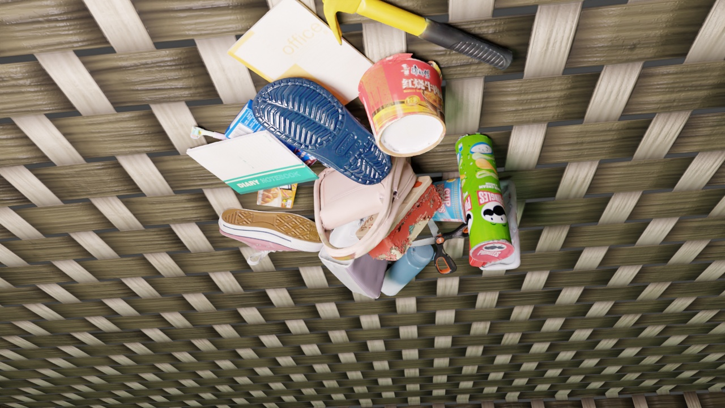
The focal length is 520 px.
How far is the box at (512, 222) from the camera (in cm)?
101.4
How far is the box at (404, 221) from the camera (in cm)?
96.9
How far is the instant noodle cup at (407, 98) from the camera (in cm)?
81.7
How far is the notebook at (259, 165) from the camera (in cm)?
95.9
